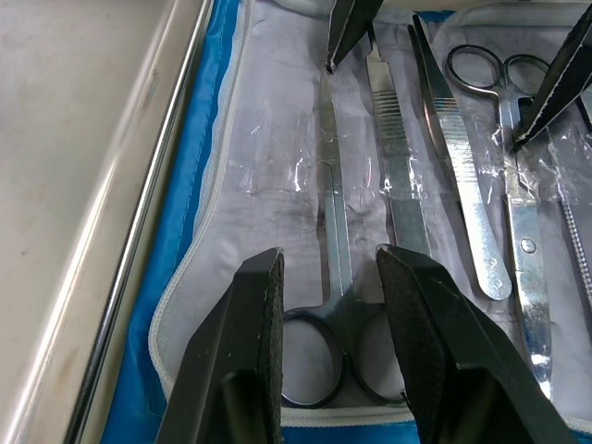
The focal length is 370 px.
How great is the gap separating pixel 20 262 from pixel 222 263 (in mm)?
73

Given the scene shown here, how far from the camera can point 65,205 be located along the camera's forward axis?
131 millimetres

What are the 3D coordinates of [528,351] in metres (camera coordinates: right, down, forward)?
(0.062, 0.035, 0.096)

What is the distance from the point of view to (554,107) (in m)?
0.116

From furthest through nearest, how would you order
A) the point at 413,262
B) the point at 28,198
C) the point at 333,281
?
the point at 28,198 → the point at 333,281 → the point at 413,262

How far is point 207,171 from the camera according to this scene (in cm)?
12.4

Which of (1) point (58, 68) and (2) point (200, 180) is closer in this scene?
(2) point (200, 180)

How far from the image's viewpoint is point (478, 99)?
0.457 ft

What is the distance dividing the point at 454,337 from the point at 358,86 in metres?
0.110

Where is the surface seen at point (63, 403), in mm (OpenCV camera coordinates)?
(-60, 47, 93)

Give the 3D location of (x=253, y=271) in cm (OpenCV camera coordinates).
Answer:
(-0.9, 1.0, 7.7)

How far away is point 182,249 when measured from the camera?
0.110m

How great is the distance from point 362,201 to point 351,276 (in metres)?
0.025

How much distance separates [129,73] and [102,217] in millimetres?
76

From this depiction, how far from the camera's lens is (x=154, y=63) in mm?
147

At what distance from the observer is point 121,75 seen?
159 millimetres

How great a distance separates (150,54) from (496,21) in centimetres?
15.4

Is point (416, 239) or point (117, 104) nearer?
point (416, 239)

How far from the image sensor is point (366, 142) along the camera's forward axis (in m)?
0.128

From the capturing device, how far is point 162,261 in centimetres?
10.8

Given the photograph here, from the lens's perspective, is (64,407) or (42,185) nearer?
(64,407)

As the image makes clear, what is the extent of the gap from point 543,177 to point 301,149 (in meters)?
0.083

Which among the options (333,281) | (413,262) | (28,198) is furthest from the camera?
(28,198)
